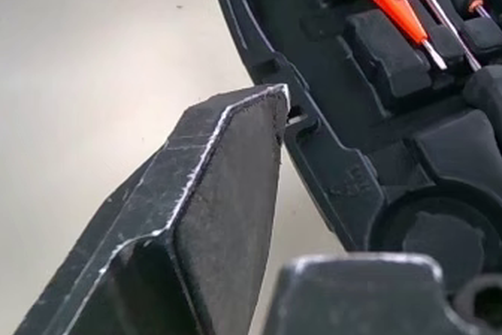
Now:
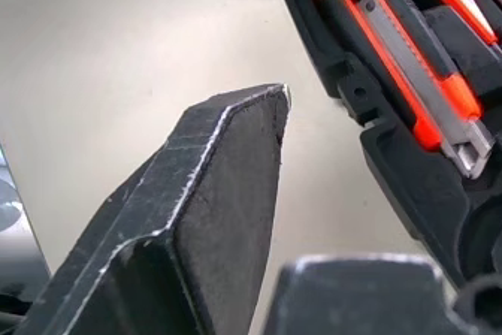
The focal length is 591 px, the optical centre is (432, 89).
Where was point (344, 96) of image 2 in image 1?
hidden
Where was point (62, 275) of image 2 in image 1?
on the gripper
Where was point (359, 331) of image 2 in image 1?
on the gripper
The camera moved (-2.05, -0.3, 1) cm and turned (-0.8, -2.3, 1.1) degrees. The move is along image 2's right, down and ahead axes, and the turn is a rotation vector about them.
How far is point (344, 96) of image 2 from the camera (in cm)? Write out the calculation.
In image 1: hidden, so can't triangulate
Depth by eye: about 21.7 cm
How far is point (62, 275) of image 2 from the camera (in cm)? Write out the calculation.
In image 1: it moves with the camera, so can't triangulate
Depth by eye: about 5.7 cm
